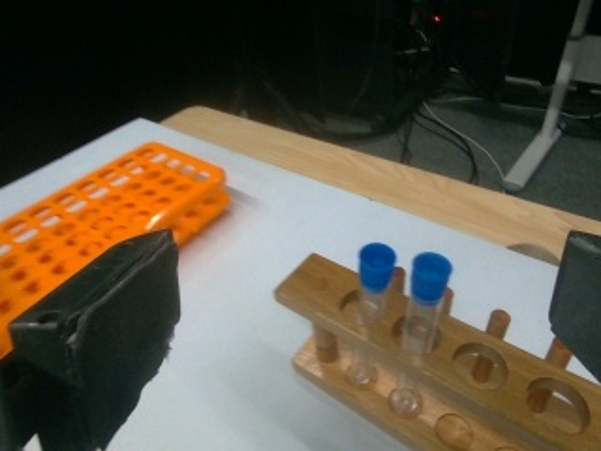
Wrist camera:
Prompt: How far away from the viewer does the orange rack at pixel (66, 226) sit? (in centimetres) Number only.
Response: 35.4

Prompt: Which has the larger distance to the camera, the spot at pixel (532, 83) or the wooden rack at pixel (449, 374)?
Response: spot at pixel (532, 83)

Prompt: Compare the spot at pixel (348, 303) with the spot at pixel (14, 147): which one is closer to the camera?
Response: spot at pixel (348, 303)

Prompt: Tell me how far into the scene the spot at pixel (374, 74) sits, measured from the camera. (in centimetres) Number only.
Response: 152.4

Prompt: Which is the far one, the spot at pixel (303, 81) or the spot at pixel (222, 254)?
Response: spot at pixel (303, 81)

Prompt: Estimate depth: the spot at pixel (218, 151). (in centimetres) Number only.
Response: 51.4

